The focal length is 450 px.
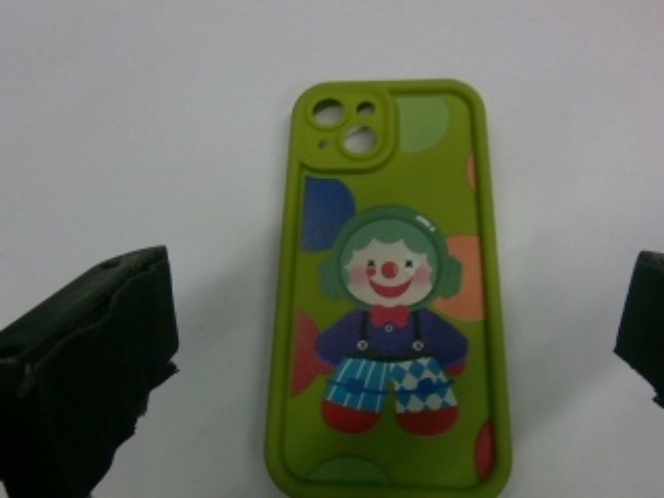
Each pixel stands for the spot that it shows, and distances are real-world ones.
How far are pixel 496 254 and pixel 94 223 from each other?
0.518ft

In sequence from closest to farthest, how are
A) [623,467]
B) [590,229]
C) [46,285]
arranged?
[623,467]
[590,229]
[46,285]

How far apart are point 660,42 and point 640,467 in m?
0.169

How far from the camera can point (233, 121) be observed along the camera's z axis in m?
0.196

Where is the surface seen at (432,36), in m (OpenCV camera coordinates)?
(0.045, -0.095, 0.198)

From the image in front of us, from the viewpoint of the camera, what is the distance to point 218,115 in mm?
198

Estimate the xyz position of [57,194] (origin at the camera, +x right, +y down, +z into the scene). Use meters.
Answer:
(-0.115, -0.023, 0.195)

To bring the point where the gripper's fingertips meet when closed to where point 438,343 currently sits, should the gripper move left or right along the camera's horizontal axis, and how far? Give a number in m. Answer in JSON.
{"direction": "right", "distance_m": 0.019}

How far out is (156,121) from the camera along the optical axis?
201mm

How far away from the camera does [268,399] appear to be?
145 millimetres

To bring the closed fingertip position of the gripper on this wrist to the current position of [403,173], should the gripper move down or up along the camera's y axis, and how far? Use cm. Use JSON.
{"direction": "up", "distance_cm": 3.6}

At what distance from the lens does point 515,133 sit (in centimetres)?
17.7

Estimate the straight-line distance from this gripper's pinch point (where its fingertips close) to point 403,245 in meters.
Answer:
0.044

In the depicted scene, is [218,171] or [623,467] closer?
[623,467]

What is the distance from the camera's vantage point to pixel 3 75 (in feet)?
0.722

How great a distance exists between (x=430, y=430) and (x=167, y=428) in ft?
0.294

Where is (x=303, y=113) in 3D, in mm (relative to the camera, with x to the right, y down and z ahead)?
(-11, -53, 175)

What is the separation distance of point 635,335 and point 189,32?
0.217m

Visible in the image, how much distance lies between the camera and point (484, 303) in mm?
146

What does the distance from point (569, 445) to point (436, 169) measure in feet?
0.335

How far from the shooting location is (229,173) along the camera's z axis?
0.617 ft

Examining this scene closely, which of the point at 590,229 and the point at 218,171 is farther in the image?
the point at 218,171

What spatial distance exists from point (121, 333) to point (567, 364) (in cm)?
13.7

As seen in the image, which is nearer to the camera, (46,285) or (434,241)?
(434,241)

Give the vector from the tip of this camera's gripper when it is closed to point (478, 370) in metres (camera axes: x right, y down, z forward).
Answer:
(0.031, 0.030, 0.026)

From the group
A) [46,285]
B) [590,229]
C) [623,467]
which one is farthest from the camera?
[46,285]

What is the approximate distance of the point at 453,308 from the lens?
0.146m
